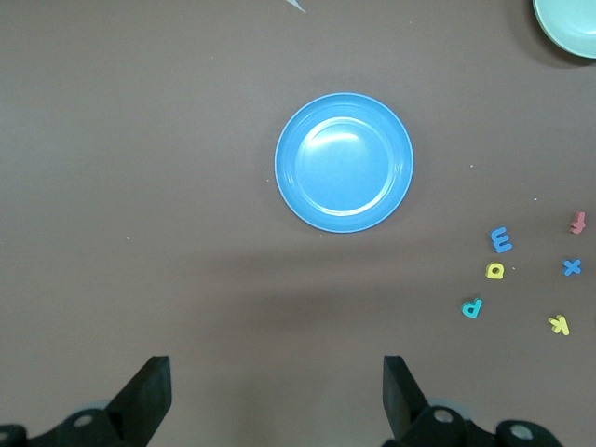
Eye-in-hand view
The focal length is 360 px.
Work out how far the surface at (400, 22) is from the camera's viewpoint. 19.8 inches
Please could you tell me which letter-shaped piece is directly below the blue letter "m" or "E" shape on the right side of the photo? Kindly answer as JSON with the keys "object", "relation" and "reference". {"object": "yellow letter a", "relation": "below", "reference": "blue letter m or E shape"}
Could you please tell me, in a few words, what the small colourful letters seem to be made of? Plastic or foam, it seems
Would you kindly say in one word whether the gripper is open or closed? Open
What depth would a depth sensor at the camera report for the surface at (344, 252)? 22.1 inches
